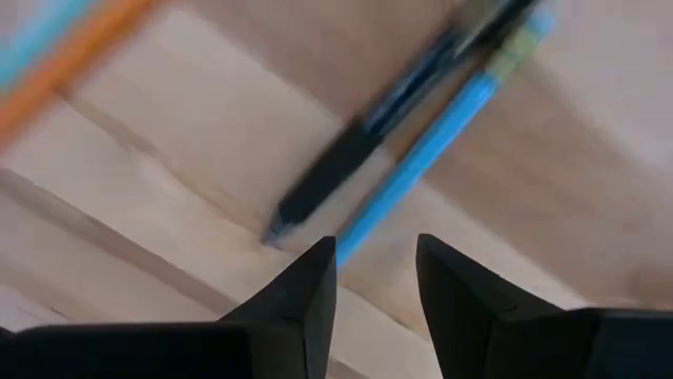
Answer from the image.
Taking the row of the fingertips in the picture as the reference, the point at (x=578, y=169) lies above it.
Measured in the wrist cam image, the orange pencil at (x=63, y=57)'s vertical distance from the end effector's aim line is 2.3 inches up.
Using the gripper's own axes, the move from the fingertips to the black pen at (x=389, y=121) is 0.1 inches to the right, 1.6 inches up and 0.1 inches forward.
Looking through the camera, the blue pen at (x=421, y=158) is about 4.0 inches away.
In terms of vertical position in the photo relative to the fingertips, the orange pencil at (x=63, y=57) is further up.
